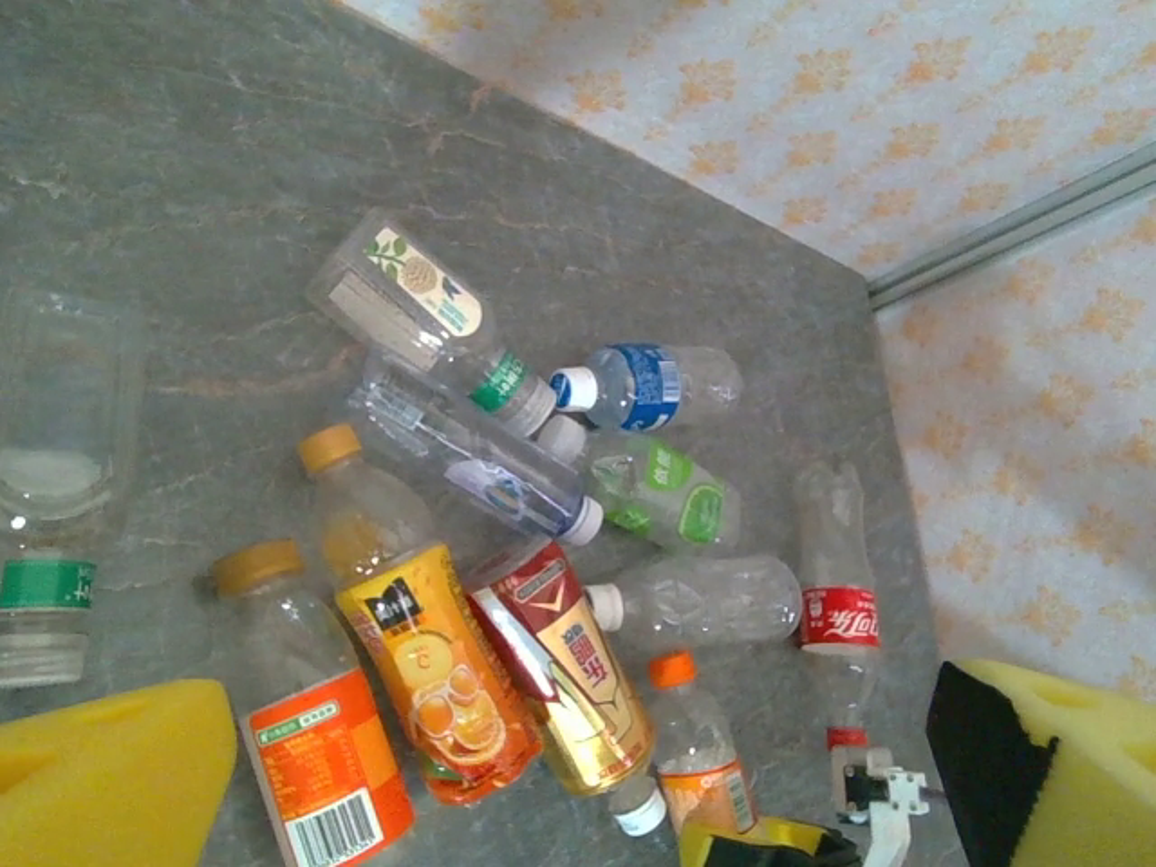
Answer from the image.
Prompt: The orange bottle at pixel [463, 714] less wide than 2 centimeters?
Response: No.

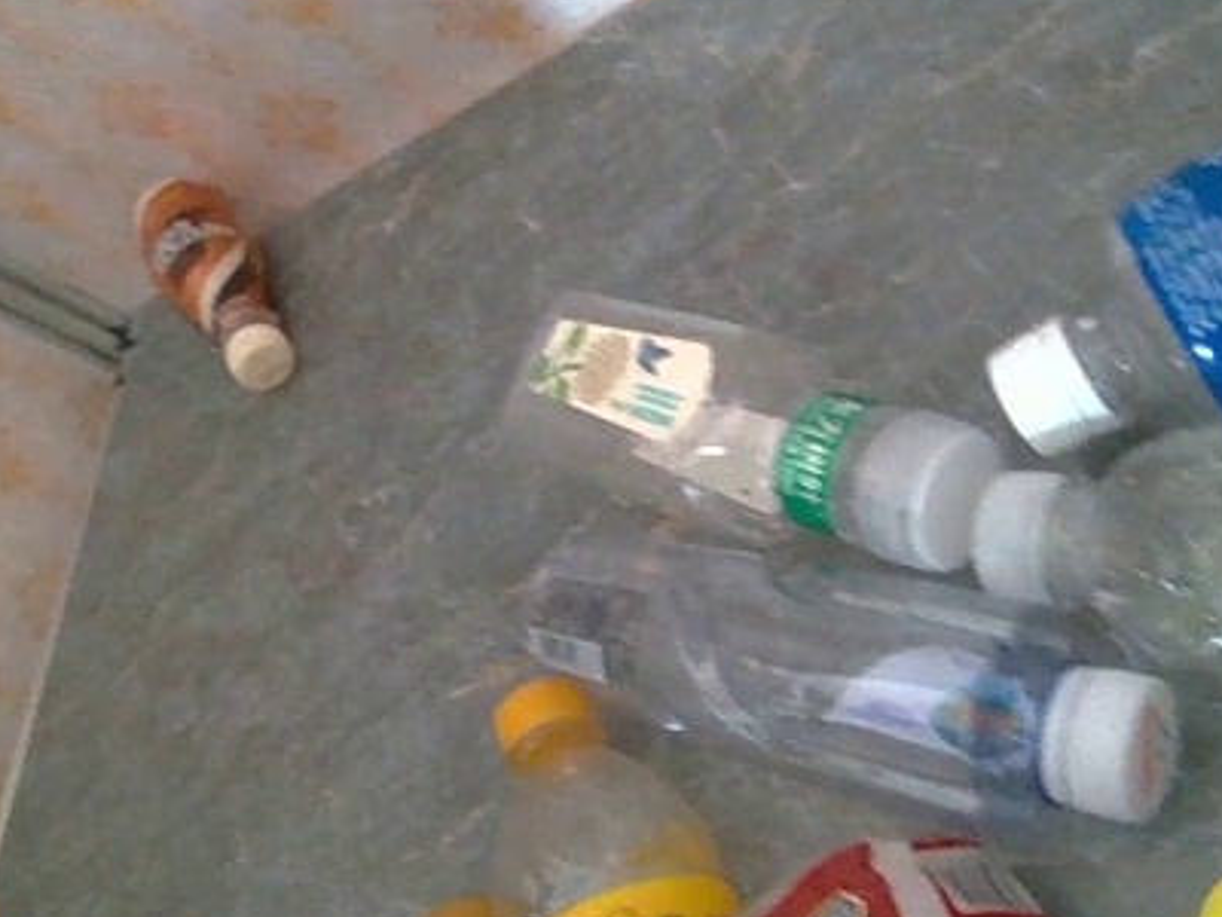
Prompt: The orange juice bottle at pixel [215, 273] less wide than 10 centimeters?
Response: Yes.

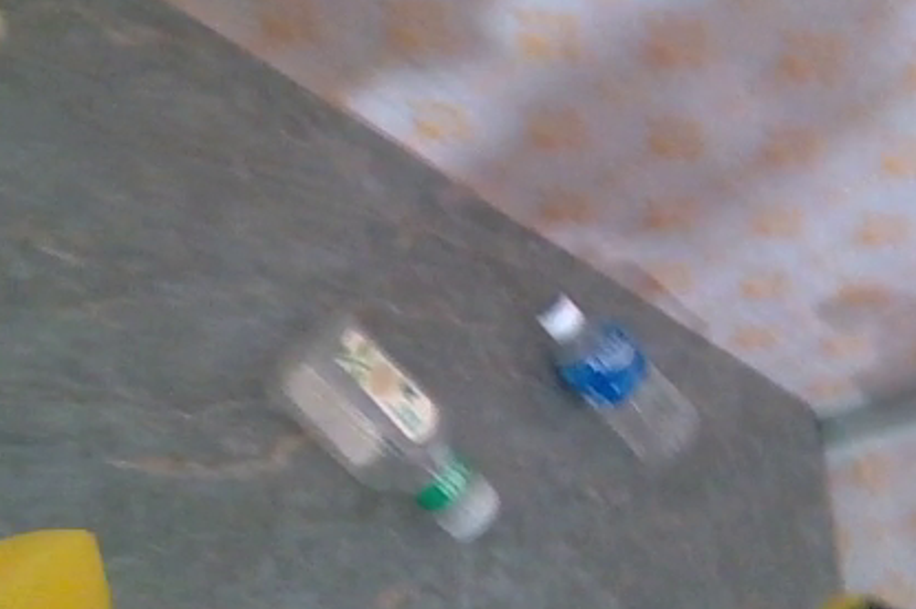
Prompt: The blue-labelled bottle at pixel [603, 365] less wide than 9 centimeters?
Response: Yes.

